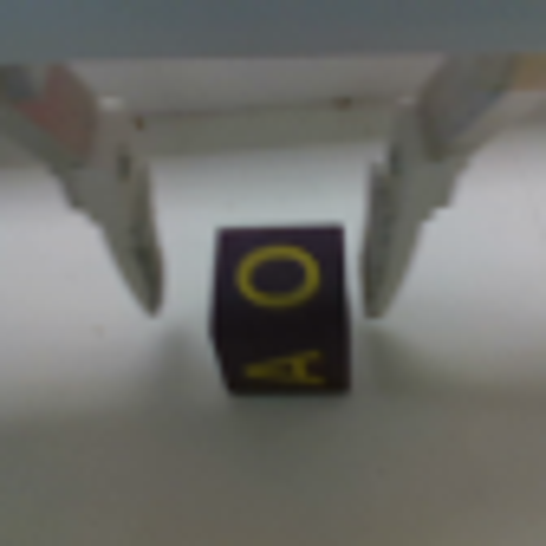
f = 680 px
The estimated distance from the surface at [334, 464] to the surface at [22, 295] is 0.11 metres.
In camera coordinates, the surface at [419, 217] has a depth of 0.17 metres.
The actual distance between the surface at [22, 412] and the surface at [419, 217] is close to 0.12 metres.
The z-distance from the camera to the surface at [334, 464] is 0.18 metres.
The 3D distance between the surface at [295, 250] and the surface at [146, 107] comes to 0.11 metres.
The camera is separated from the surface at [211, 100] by 0.25 metres.
